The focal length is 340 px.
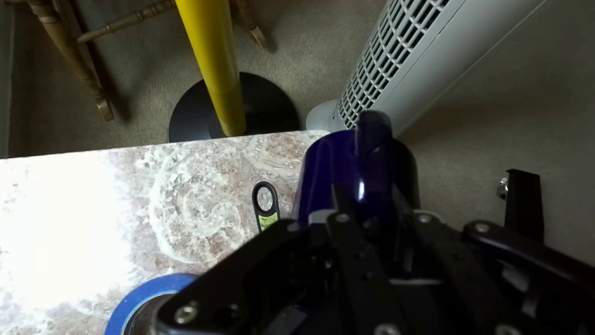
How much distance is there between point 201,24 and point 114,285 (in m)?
0.313

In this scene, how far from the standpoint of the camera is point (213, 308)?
8.4 cm

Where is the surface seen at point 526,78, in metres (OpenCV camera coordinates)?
(0.715, -0.285, 1.077)

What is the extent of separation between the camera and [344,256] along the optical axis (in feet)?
0.318

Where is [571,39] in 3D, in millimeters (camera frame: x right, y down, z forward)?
(898, -428, 1129)

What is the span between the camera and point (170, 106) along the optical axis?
0.939 m

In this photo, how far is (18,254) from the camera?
322 mm

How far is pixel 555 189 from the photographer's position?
0.999 m

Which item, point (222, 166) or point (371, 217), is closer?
point (371, 217)

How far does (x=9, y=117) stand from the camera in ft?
2.948

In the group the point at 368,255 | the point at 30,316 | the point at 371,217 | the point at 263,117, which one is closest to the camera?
the point at 368,255

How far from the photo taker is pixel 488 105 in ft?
3.416

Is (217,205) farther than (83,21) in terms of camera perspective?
No

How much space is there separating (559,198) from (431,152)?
1.303 ft

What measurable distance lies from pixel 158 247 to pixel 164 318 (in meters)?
0.279

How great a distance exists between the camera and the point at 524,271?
10.5 cm

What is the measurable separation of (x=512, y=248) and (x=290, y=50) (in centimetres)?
99.2

